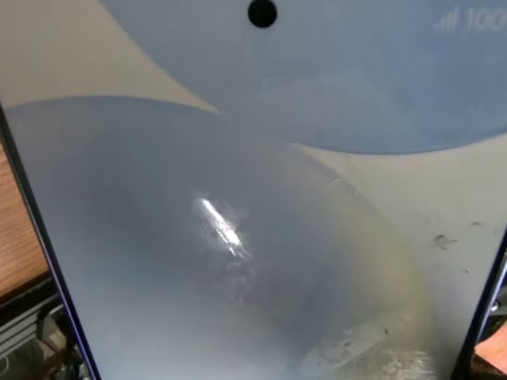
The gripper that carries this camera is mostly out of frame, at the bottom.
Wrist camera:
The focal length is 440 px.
How do I get my jaws over to the phone? Need all three directions.
A) right by 0.1 in, down by 2.2 in, back by 0.5 in
B) right by 0.1 in, up by 2.2 in, back by 0.5 in
Answer:
B
